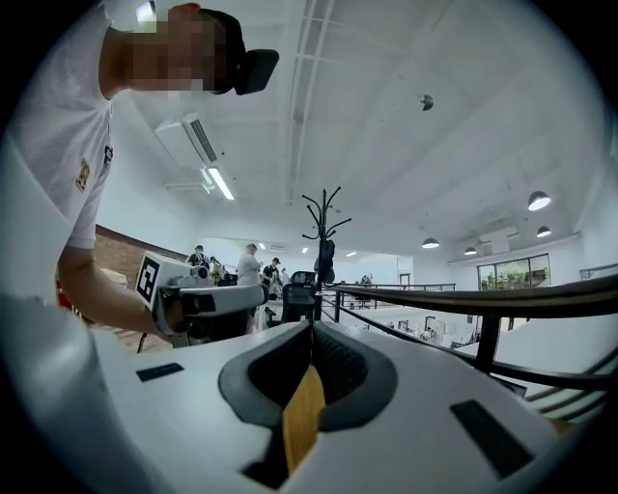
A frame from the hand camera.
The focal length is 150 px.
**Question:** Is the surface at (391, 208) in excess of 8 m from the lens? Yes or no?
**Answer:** No.

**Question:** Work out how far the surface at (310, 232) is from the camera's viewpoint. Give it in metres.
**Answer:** ~5.09 m.

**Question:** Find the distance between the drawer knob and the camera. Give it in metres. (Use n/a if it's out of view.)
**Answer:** n/a

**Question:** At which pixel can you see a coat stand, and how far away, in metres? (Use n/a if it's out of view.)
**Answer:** (322, 227), 1.08 m

